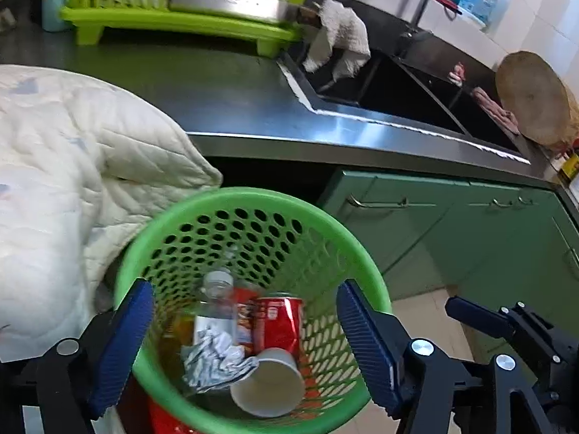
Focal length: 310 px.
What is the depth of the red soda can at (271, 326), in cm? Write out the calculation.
Real size ≈ 6.1 cm
Endpoints: (252, 325), (300, 328)
Apparent size = √((300 − 252)² + (328 − 325)²) = 48 px
Distance = focal length × real size / apparent size = 310 × 6.1 / 48 = 39.4 cm
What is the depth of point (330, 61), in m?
0.466
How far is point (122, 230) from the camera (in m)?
0.398
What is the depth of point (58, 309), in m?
0.179
